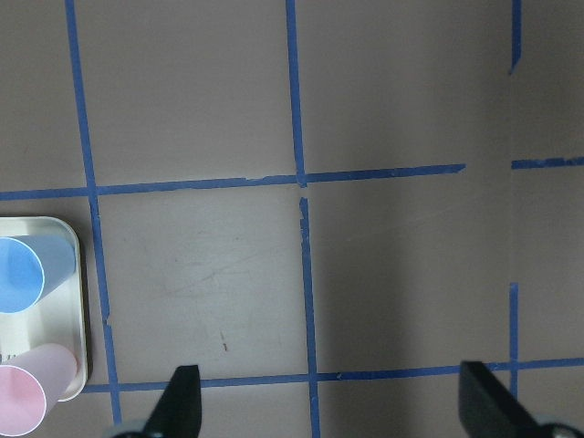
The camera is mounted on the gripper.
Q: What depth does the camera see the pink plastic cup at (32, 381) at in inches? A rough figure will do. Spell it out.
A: Nineteen inches
